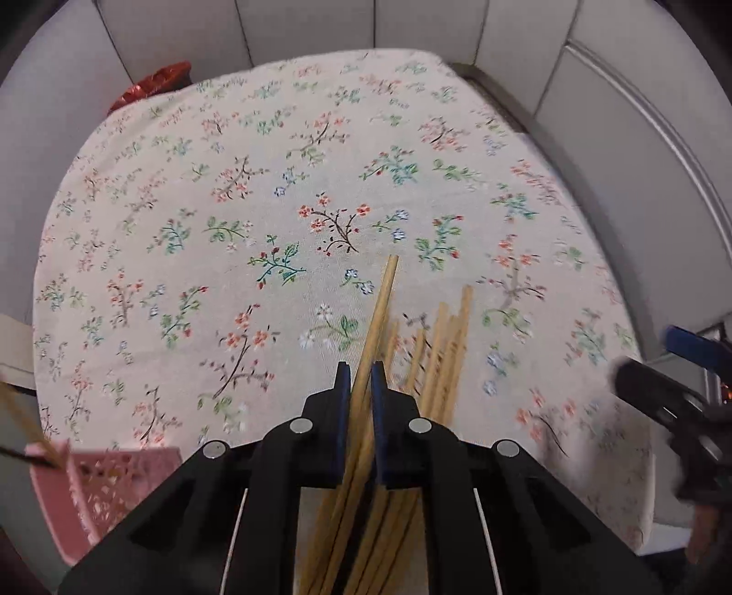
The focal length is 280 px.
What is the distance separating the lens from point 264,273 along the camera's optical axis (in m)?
0.19

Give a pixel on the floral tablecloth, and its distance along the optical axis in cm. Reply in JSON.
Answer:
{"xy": [229, 229], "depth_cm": 20.1}

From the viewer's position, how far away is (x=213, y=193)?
0.21m

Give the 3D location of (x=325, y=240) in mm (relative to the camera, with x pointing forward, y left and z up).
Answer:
(196, 25, 44)

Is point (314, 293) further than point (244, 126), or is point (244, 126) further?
point (244, 126)

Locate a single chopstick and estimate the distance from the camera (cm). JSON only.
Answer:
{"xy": [382, 298], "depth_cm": 18.0}

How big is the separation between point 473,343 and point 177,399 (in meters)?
0.21

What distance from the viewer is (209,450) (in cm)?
6.6

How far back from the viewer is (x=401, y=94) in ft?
0.85

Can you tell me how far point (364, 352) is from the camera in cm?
16.7

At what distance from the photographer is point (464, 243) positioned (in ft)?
0.64

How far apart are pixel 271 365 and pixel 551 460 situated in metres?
0.20

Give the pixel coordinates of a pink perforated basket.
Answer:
[92,485]

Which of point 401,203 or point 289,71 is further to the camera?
point 289,71

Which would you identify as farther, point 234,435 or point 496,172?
point 496,172

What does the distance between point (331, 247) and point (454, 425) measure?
14.3cm

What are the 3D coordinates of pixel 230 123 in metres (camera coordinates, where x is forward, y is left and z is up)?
(0.247, 0.147, 0.202)

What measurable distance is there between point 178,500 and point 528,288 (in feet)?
0.74

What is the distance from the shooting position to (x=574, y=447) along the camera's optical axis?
138 millimetres

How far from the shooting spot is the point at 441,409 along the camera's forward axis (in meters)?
0.16
